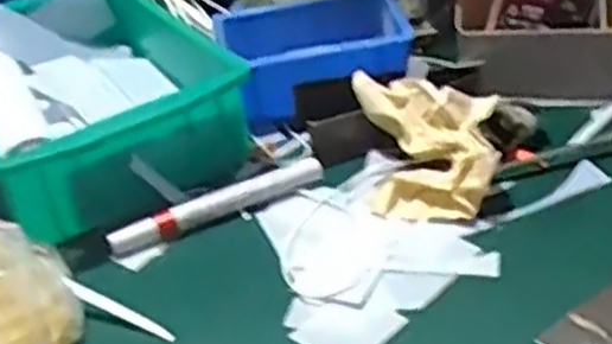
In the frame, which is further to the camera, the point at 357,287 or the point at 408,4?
the point at 408,4

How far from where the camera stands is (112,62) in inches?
27.64

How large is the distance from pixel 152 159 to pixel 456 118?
0.201 m

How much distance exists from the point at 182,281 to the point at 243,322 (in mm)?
59

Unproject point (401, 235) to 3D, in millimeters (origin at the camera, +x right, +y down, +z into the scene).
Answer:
(59, 39, 534)

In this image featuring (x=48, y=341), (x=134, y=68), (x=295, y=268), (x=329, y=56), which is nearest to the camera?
(x=48, y=341)

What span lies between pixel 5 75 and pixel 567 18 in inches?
16.93

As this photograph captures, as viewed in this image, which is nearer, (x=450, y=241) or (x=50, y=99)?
(x=450, y=241)

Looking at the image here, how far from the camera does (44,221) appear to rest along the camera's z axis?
55.5 cm

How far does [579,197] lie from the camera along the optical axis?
54.0cm

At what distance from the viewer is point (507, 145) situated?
579mm

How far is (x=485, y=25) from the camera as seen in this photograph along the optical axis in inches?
24.43

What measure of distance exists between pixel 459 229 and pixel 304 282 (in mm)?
101

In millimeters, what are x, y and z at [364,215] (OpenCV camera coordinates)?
(37, 28, 554)

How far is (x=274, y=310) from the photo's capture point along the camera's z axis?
1.620ft

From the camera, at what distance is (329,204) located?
57.0 cm

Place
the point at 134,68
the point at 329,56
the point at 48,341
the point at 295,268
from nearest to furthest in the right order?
the point at 48,341, the point at 295,268, the point at 329,56, the point at 134,68

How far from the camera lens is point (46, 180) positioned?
53.1cm

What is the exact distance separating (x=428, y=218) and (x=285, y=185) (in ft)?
0.320

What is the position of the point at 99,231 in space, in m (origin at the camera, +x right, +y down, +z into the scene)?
(-0.130, 0.038, 0.558)

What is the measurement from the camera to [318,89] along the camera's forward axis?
25.69 inches

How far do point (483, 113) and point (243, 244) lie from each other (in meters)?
0.181

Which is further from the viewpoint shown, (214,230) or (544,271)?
(214,230)
